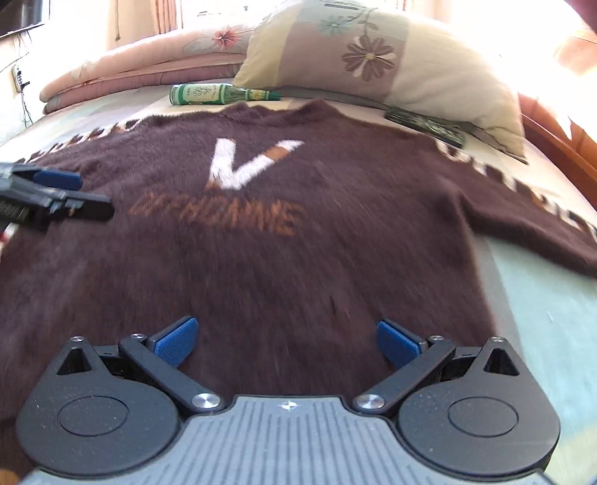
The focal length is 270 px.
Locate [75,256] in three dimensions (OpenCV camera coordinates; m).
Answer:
(-0.168, 0.000, 0.172)

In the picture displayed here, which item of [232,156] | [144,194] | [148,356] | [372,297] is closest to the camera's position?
[148,356]

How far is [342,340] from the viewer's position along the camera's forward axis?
0.450 feet

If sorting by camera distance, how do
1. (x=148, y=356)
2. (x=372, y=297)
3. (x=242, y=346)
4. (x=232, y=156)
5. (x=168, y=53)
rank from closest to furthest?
1. (x=148, y=356)
2. (x=242, y=346)
3. (x=372, y=297)
4. (x=232, y=156)
5. (x=168, y=53)

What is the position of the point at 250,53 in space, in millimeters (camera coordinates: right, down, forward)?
(-86, -457, 498)

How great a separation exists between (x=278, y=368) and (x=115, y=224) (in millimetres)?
178

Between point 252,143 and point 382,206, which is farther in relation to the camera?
point 252,143

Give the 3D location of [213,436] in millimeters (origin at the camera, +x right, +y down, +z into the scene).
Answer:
(-14, 33, 43)

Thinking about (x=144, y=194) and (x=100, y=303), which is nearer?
(x=100, y=303)

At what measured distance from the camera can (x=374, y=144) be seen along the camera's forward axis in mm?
311

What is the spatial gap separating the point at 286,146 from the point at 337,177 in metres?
0.089

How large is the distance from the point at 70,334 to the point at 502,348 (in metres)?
0.213

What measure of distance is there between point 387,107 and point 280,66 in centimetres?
23.5

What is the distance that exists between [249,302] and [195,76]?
869 millimetres

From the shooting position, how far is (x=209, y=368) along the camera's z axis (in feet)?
0.408

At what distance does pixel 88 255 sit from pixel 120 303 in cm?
6.4

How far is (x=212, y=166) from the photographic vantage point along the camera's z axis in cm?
26.6

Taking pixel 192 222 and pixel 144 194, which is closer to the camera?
pixel 192 222

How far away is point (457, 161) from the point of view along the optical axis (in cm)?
30.2

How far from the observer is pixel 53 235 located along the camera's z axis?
0.189 metres

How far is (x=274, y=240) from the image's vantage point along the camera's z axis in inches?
7.41

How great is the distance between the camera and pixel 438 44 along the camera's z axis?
1.246ft

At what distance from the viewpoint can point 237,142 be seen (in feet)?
1.030
